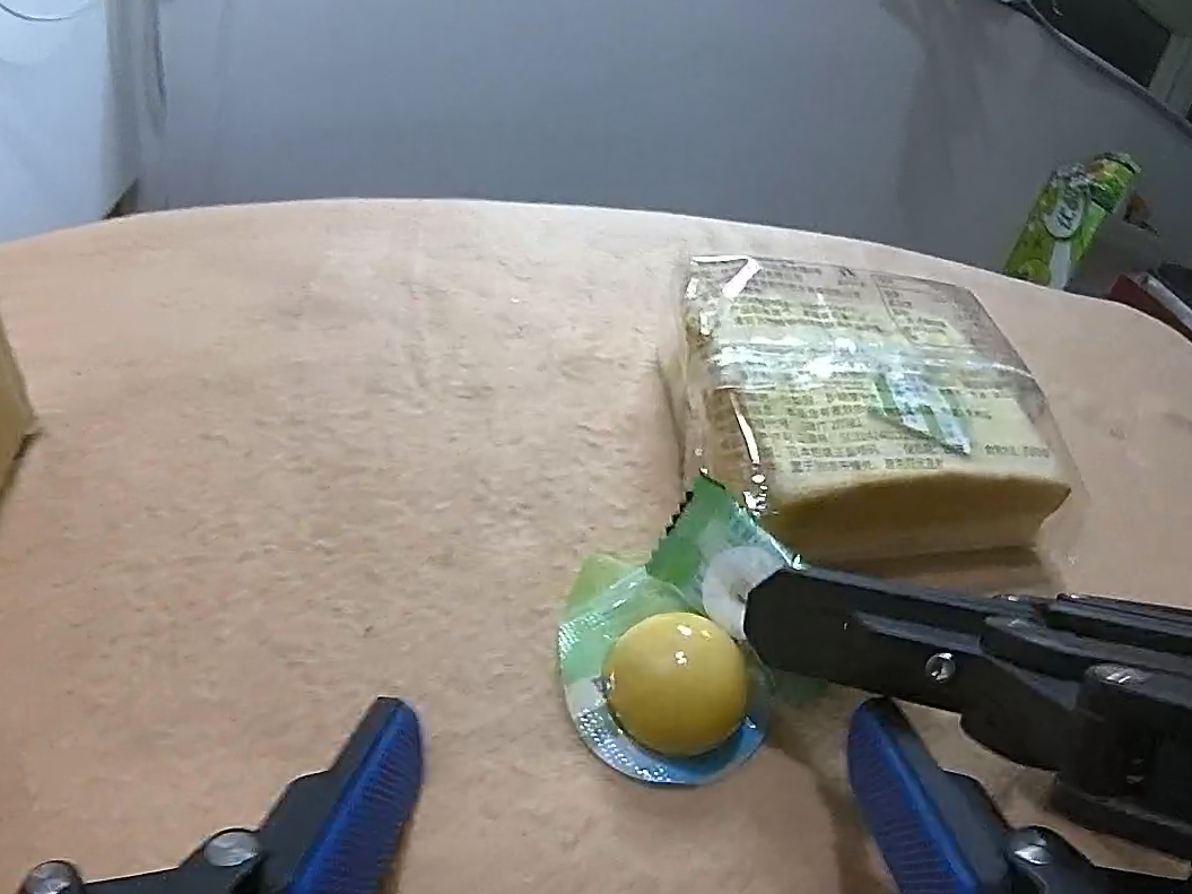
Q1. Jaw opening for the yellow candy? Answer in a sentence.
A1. Side to side, the width of the yellow candy is about 26 millimetres.

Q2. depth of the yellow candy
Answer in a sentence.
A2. The estimated depth of the yellow candy from the camera is 127 millimetres.

